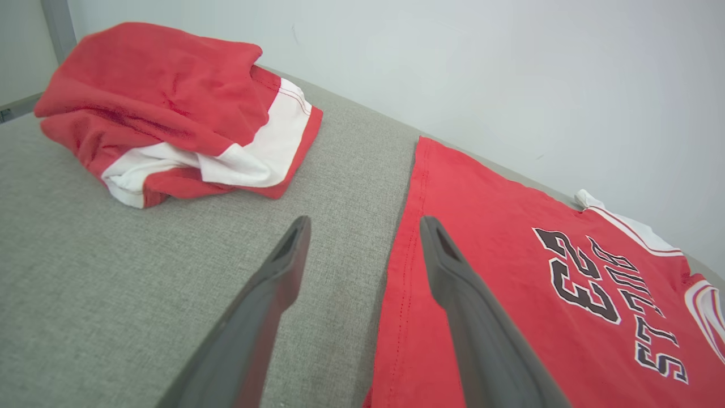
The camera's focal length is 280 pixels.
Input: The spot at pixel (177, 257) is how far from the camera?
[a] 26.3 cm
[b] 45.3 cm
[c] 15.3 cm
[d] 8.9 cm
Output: c
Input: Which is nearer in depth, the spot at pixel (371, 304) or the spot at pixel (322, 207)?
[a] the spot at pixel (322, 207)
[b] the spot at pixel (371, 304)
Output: b
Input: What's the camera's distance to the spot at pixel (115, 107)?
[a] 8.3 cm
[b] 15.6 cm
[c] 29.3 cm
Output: b
